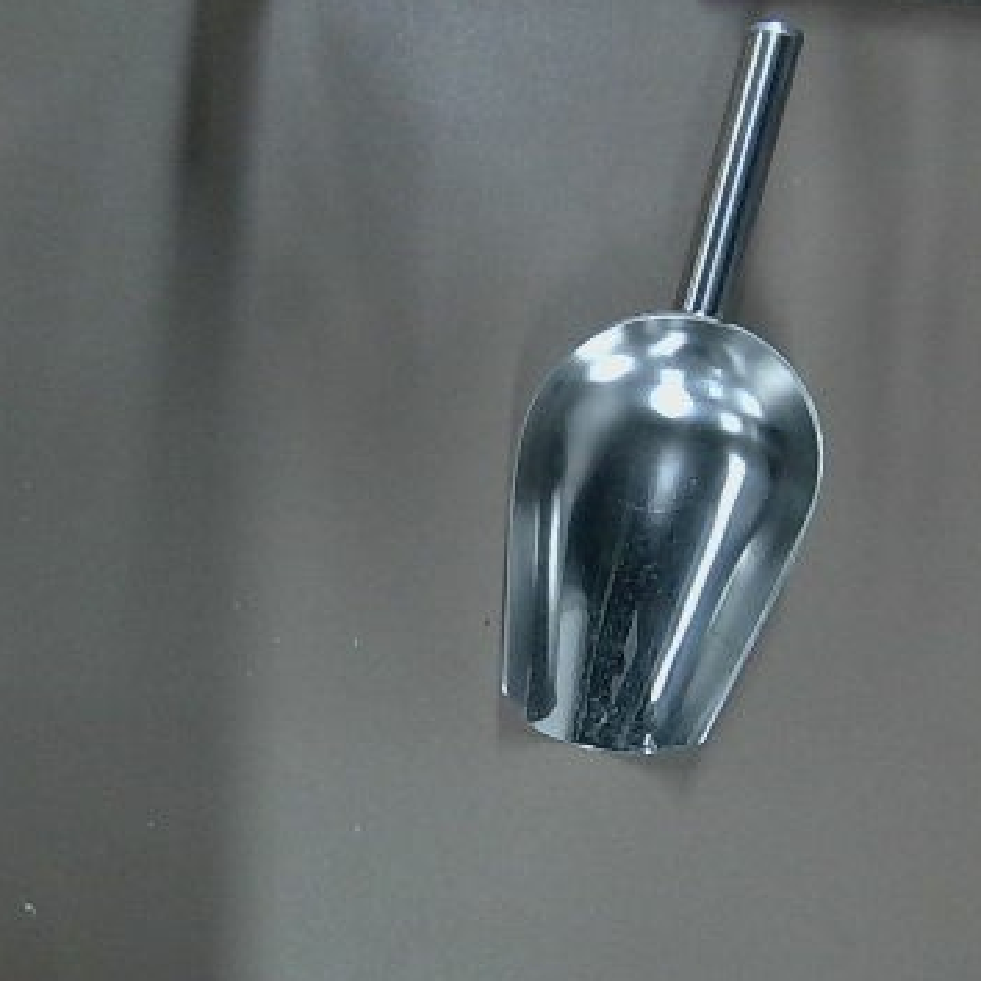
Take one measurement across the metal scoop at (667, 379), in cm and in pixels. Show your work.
True span ≈ 8.3 cm
Edge pixels: (582, 345), (821, 441)
Span in the image = √((821 − 582)² + (441 − 345)²) = 258 px
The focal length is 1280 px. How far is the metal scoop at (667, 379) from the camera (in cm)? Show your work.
Distance from the camera = focal length × true span ÷ span in the image = 1280 × 8.3 ÷ 258 = 41.2 cm
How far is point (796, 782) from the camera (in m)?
0.448
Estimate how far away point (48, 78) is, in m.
0.451
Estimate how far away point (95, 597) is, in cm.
44.3
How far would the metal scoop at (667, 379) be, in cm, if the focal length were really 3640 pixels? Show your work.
Distance from the camera = focal length × true span ÷ span in the image = 3640 × 8.3 ÷ 258 = 117.1 cm
